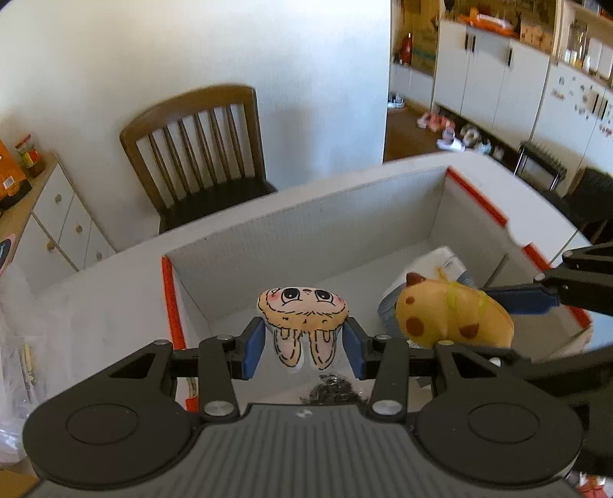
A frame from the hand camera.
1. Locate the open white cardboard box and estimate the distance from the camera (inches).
(306, 226), 9.6 inches
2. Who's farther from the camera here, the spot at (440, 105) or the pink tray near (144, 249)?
Not found
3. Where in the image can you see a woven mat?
Not in the image
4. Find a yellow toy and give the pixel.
(452, 313)
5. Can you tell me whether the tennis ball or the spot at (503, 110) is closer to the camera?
No tennis ball in view
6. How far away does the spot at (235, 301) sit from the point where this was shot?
Approx. 10.8 inches
